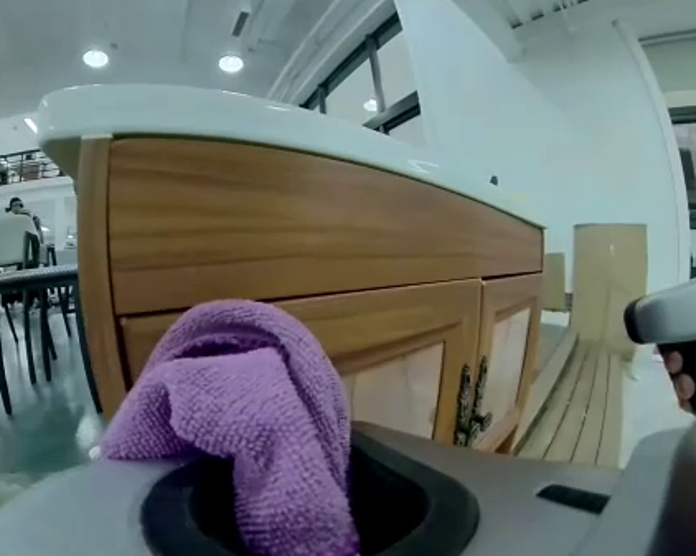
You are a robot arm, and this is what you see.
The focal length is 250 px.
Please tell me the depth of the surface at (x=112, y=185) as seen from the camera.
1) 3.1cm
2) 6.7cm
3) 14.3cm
2
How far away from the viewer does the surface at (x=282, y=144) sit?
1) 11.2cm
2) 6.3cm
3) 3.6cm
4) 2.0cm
1
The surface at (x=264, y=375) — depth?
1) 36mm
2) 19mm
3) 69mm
3
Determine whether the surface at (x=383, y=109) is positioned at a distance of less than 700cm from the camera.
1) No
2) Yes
2
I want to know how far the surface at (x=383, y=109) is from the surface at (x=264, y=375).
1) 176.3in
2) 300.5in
1
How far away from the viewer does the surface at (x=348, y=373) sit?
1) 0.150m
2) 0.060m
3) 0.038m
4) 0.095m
1
